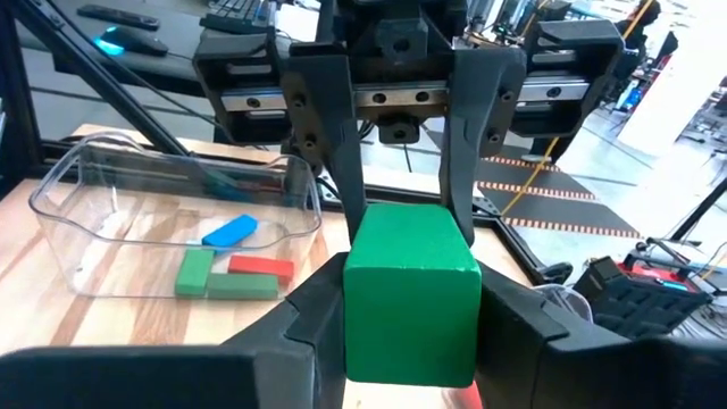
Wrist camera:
the surface at (690,52) to the surface at (569,115) depth separation (meters) = 4.28
the surface at (707,72) camera depth (meters) = 4.39
larger camera distance the surface at (70,142) or the surface at (695,282) = surface at (695,282)
the surface at (656,188) depth value (meters) = 4.31
direct distance the surface at (695,282)–the surface at (70,142) (meters) = 2.59
Euclidean distance the surface at (707,72) to the surface at (569,115) (meters) = 5.96
the surface at (701,94) depth value (meters) = 4.47
d(the surface at (656,188), the surface at (701,94)) (meters) = 1.35
